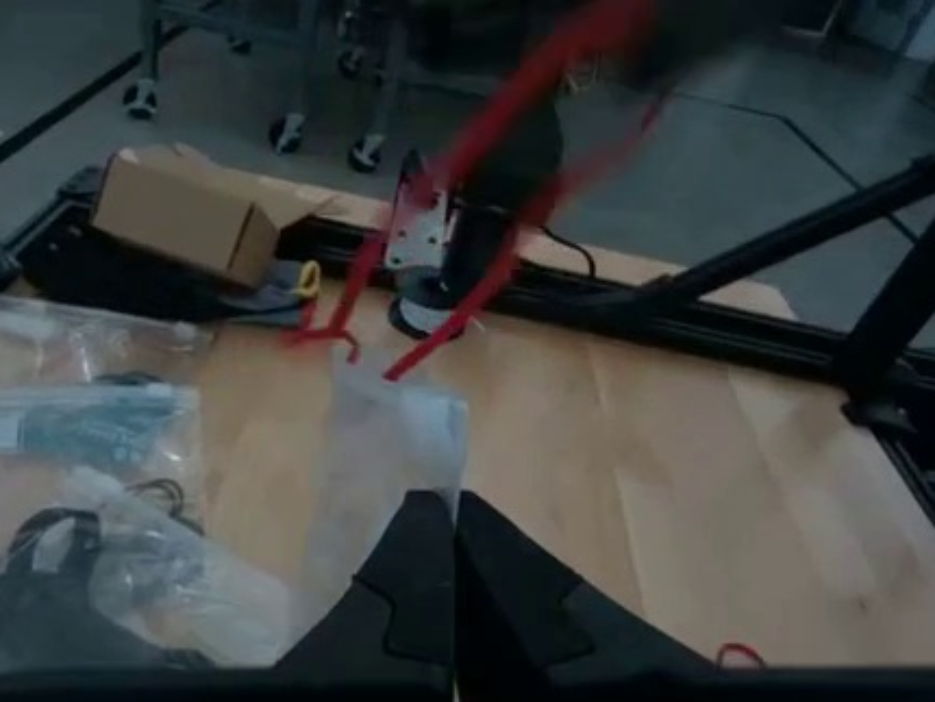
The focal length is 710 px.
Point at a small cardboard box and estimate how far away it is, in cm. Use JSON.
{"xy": [185, 207], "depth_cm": 47.2}
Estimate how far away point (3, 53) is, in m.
2.943
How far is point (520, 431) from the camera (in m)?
0.514
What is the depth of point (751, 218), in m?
3.012
